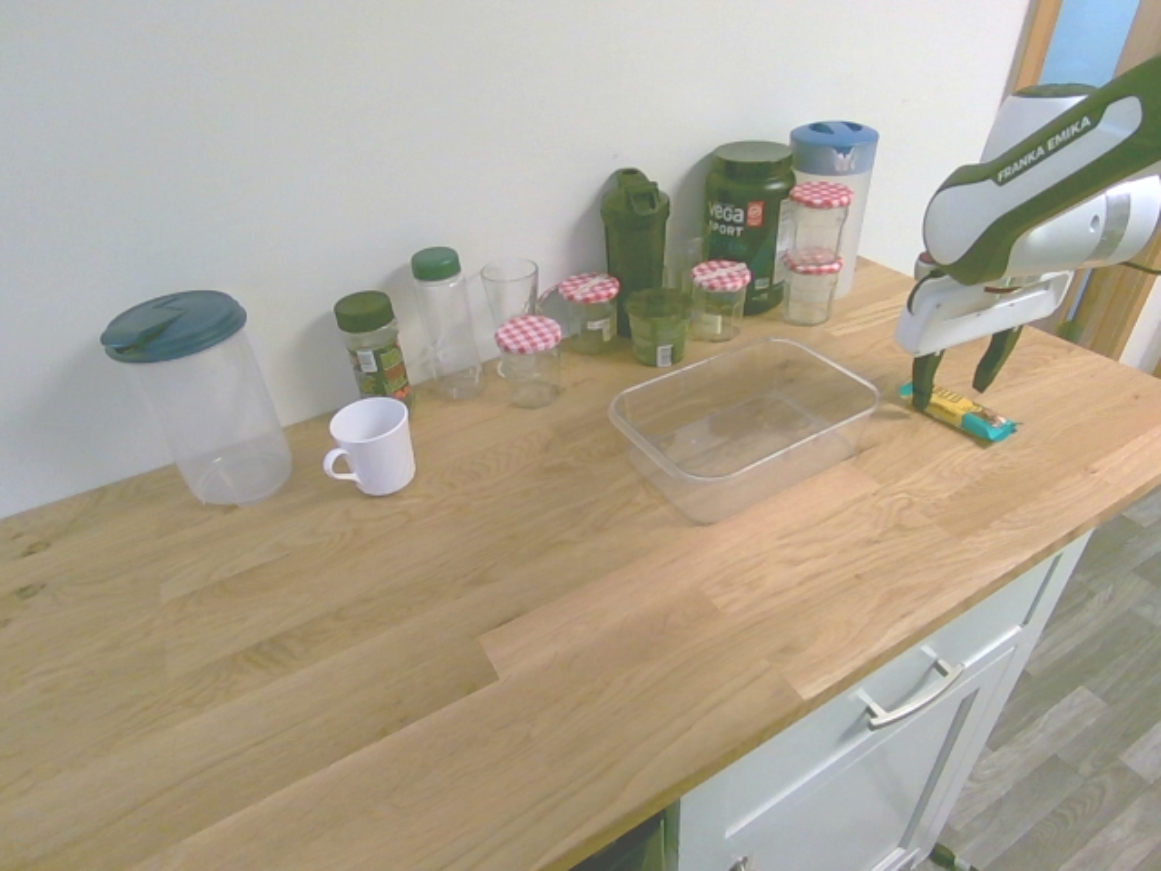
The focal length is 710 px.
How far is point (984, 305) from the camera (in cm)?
74.6
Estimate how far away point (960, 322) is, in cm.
74.5
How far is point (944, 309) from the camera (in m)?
0.724
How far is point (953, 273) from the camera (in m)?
0.606
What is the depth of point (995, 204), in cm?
54.6
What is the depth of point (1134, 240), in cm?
57.4
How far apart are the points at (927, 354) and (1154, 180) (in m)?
0.253
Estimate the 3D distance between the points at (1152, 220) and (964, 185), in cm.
14.9
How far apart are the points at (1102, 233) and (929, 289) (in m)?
0.165
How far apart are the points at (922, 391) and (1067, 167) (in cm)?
36.5
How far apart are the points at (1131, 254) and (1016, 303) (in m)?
0.171
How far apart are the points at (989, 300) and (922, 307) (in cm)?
8.4
